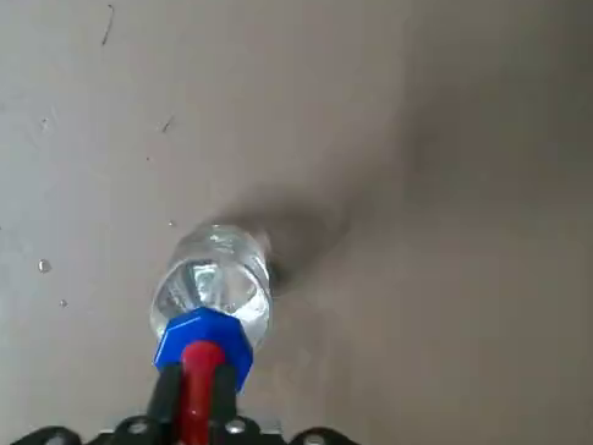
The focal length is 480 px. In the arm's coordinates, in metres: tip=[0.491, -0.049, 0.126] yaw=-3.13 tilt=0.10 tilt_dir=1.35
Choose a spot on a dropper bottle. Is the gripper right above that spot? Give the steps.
Dropper bottle: at (214, 289)
Where the gripper would land: (217, 268)
Error right in the picture ≈ 0.002 m
Error up in the picture ≈ 0.013 m (measured parallel to the ground, though from here the point appears below the landing spot)
Picture right, in the arm's axes = (cos(yaw), sin(yaw)) = (cos(-3.13), sin(-3.13)) = (-1.000, -0.012)
Picture up, in the arm's axes = (-sin(yaw), cos(yaw)) = (0.012, -1.000)
Move = error right × picture right + error up × picture up = 0.002 × (-1.000, -0.012) + 0.013 × (0.012, -1.000) = (-0.002, -0.013) m
New position = tip + move = (0.491, -0.049) + (-0.002, -0.013) = (0.489, -0.062) m
Distance to move = √((-0.002)² + (-0.013)²) = 0.013 m
Lined up (within 0.02 m)? 0.013 < 0.02, so yes
